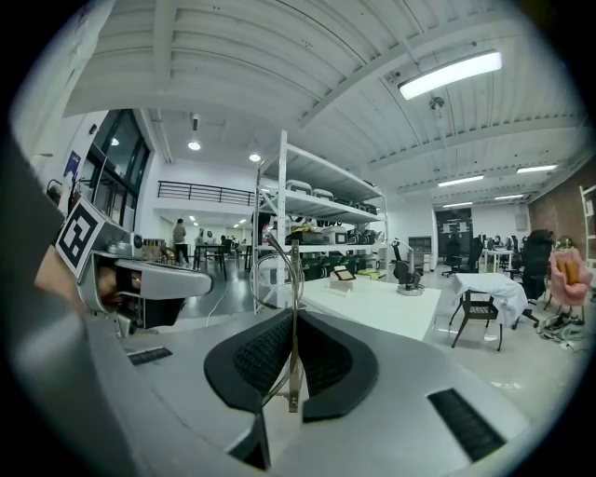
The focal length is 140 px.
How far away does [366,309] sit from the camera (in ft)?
1.754

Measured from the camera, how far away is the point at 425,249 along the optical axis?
3.793 metres

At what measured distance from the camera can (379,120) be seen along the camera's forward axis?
5.236 ft

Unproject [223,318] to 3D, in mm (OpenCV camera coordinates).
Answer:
(-748, 809, 1209)

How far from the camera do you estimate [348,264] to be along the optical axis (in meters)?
1.625

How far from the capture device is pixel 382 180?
3533 millimetres

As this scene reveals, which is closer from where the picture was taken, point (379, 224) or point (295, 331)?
point (295, 331)

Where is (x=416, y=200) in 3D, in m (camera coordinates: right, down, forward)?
(4.143, -1.299, 3.989)

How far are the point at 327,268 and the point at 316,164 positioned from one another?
108.3cm

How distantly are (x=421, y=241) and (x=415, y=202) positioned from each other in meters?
1.375

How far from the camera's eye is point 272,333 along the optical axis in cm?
8.0

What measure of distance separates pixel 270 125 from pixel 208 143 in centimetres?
219.4

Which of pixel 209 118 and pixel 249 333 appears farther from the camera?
pixel 209 118

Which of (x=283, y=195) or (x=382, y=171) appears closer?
(x=283, y=195)

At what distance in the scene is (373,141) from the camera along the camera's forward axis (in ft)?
6.850

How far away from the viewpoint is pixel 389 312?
0.481 meters

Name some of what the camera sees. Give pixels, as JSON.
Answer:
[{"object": "thin wire-framed glasses", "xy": [280, 270]}]

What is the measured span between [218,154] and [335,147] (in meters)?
3.782
